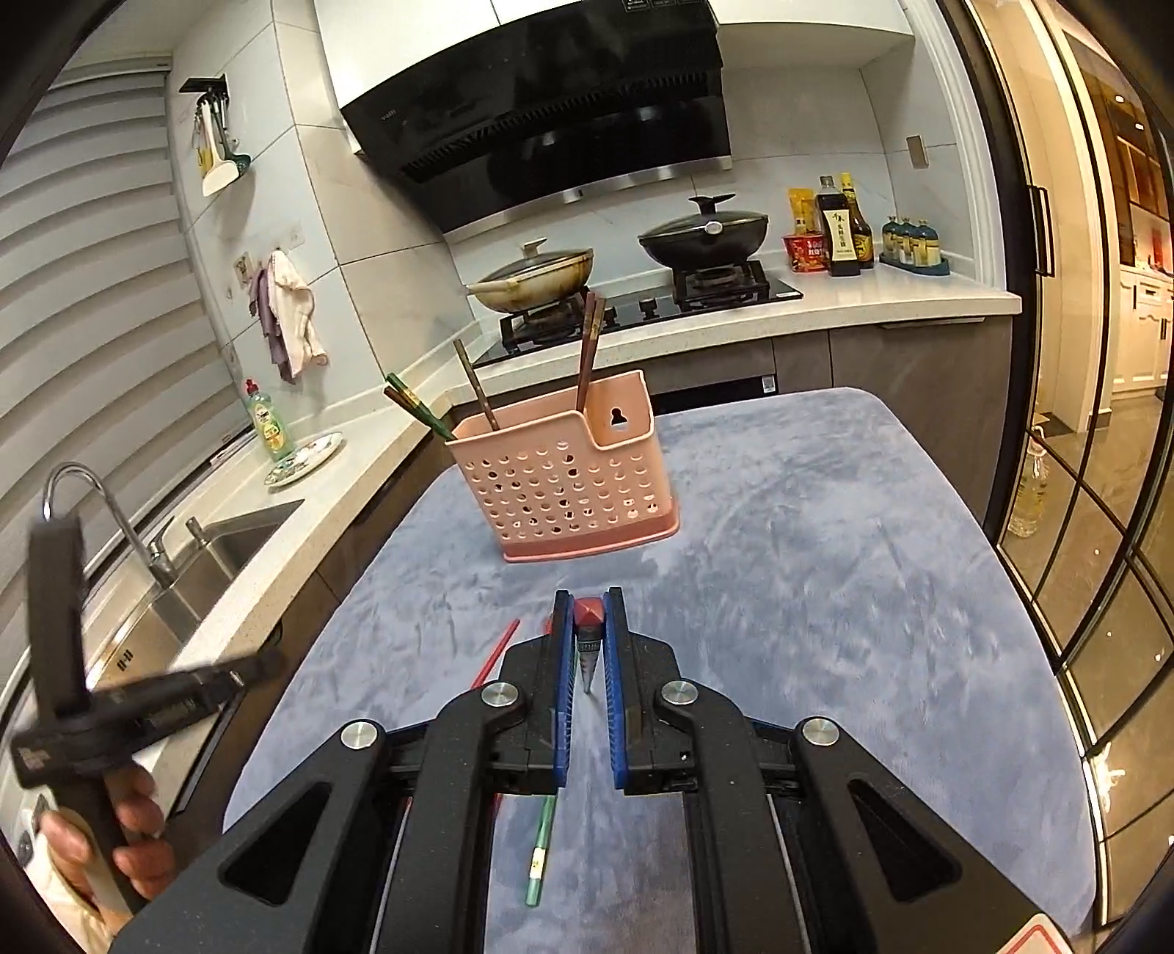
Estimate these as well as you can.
the pink perforated utensil basket breadth (inches): 7.0
greater camera distance (the dish-soap bottle near column 266, row 422, the pink perforated utensil basket): dish-soap bottle
range the stove near column 735, row 286 to the pink perforated utensil basket near column 564, row 485 (inches): 31.5
